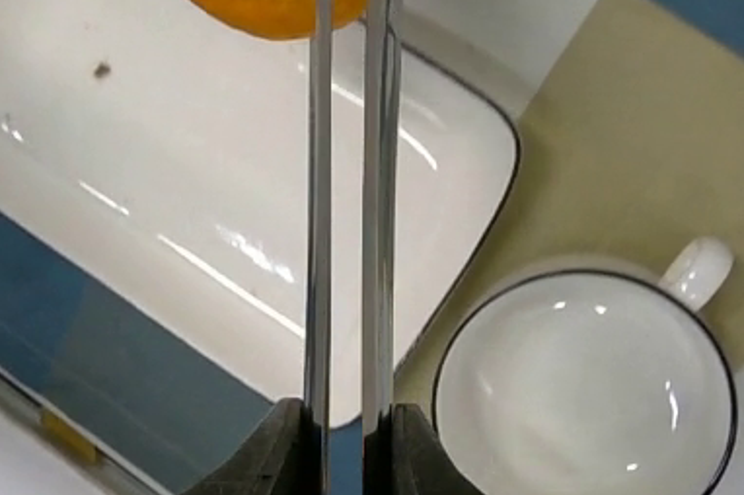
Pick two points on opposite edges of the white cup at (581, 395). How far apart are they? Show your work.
Physical span ≈ 10.4 cm
Endpoints: (434, 399), (732, 391)
Apparent span = √((732 - 434)² + (399 - 391)²) = 298 px
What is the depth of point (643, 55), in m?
0.284
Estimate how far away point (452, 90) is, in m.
0.284
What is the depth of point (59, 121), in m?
0.350
